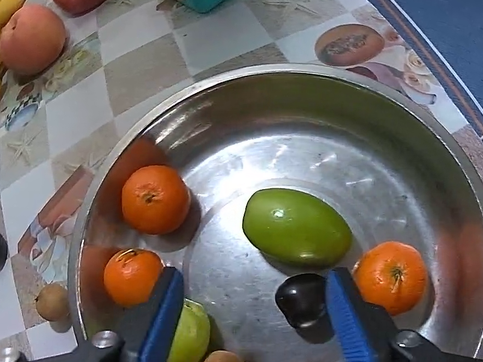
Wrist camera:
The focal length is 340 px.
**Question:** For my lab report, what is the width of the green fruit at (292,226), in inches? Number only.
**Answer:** 1.4

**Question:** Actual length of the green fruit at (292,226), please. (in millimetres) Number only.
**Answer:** 55

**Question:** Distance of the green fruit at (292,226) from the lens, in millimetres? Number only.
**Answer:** 159

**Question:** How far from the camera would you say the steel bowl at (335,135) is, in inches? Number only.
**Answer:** 7.8

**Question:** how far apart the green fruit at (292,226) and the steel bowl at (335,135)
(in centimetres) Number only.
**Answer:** 7.1

